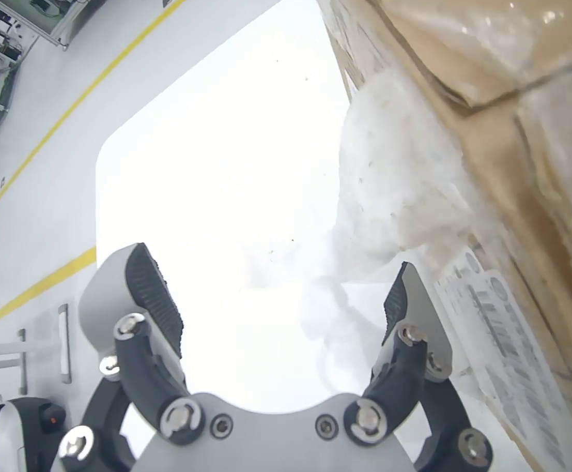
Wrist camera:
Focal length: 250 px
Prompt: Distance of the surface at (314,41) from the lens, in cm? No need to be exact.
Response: 28

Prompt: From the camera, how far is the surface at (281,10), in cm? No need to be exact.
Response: 32

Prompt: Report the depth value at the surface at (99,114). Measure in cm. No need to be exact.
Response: 174

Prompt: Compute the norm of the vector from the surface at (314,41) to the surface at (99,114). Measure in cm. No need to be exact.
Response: 211

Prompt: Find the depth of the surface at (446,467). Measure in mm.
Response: 58

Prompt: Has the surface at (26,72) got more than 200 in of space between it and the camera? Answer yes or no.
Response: No.

